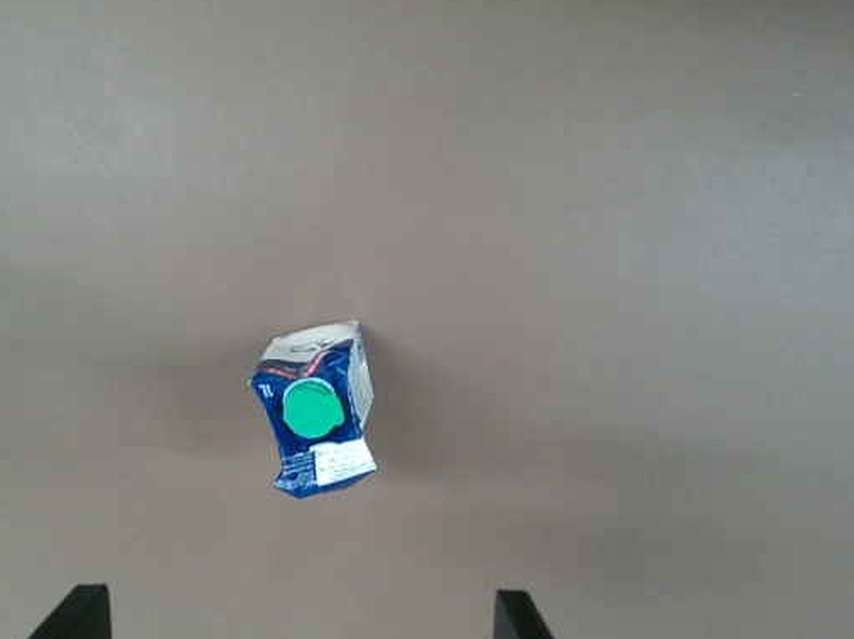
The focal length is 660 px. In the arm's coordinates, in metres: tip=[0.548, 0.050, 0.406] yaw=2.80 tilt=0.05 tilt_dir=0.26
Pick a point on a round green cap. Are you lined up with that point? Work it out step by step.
Round green cap: pixel (311, 403)
Where the gripper would land: (344, 419)
Offset right in the image ~ -0.018 m
Offset up in the image ~ 0.011 m
Image right, in the arm's axes = (cos(yaw), sin(yaw)) = (cos(2.80), sin(2.80)) = (-0.942, 0.335)
Image up, in the arm's axes = (-sin(yaw), cos(yaw)) = (-0.335, -0.942)
Move = offset right * image right + offset up * image up = -0.018 * (-0.942, 0.335) + 0.011 * (-0.335, -0.942) = (0.013, -0.016) m
Target = tip + move = (0.548, 0.050) + (0.013, -0.016) = (0.561, 0.034) m
Length of the move = sqrt(0.013**2 + (-0.016)**2) = 0.021 m
Lined up (within 0.02 m)? 0.021 >= 0.02, so no
